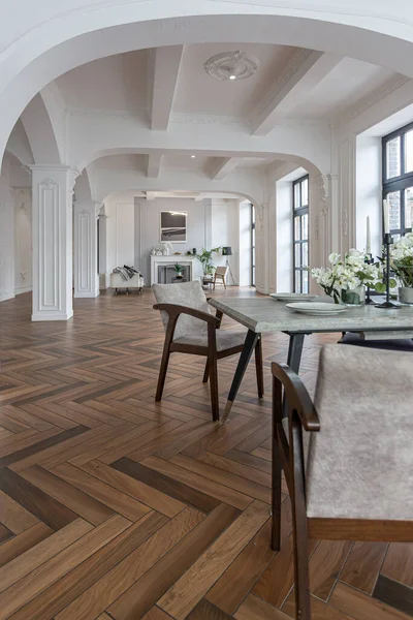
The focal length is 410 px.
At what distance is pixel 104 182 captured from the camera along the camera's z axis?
9.46 metres

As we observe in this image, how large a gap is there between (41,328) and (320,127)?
5.13 m

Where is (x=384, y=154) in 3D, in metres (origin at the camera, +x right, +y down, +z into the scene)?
(2.54, -2.22, 5.87)

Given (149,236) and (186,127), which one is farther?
(149,236)

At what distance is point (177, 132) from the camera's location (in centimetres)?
621

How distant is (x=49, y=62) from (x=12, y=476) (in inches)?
93.8

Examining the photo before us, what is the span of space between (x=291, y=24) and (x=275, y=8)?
165mm

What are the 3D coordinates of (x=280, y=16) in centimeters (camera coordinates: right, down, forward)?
(47, -186, 261)

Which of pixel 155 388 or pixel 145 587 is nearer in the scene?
pixel 145 587

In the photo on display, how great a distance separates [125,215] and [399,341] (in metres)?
12.3

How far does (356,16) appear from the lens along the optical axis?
264 cm

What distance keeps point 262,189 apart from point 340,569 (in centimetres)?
981

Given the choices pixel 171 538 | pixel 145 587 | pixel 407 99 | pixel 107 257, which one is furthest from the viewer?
pixel 107 257

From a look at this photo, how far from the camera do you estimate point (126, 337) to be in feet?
14.9

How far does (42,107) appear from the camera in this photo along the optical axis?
4.59 metres

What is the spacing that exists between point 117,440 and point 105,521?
610mm

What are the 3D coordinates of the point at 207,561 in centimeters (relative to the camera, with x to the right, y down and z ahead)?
(0, 68, 112)

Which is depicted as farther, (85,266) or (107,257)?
(107,257)

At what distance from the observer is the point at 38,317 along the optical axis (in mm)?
5824

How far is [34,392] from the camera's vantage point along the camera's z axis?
8.52ft

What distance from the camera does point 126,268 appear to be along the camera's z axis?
1129cm

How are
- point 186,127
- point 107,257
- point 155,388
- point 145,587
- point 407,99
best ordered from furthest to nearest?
point 107,257 > point 186,127 > point 407,99 > point 155,388 > point 145,587

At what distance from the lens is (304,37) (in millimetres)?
2824
